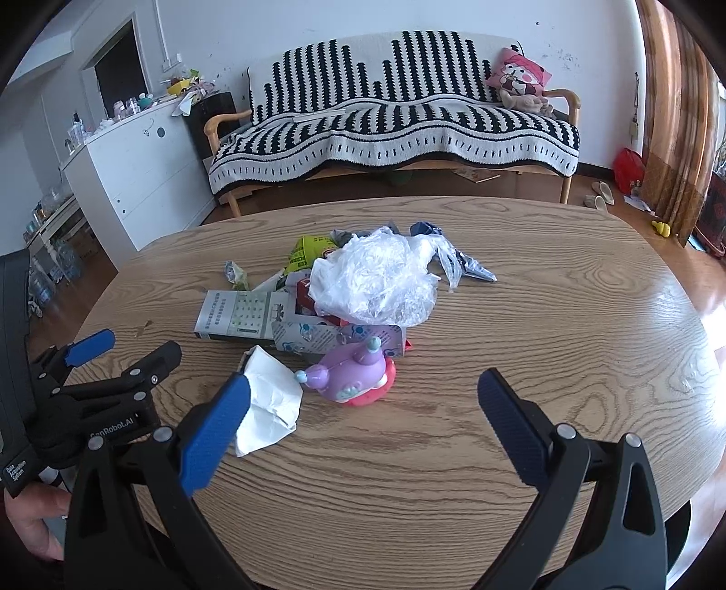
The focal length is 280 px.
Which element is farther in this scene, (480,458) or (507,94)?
(507,94)

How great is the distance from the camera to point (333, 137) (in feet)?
2.97

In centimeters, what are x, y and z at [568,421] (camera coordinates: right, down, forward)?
(17.7, 10.7, 17.6)

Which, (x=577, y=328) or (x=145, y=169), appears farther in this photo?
(x=145, y=169)

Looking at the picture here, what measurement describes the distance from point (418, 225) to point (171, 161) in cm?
164.3

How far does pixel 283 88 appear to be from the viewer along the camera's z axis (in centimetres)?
118.7

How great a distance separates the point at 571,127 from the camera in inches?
29.41

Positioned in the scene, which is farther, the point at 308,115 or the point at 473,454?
the point at 308,115

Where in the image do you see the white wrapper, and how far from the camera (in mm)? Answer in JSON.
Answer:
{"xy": [268, 404], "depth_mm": 185}

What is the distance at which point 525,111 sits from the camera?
909 millimetres

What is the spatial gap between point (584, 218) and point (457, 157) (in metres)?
0.66

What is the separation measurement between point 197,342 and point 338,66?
1.53 m

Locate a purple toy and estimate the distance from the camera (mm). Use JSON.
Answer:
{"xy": [352, 377], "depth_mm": 180}

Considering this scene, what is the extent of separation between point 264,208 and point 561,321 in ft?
5.25

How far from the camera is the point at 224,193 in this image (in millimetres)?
1099

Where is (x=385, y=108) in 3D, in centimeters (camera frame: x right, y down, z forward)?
(9.2, -81.4, 99.6)

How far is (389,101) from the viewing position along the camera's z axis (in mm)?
1170

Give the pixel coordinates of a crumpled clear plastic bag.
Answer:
[377, 282]

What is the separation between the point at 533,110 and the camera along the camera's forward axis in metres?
0.88

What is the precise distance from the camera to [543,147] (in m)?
0.80
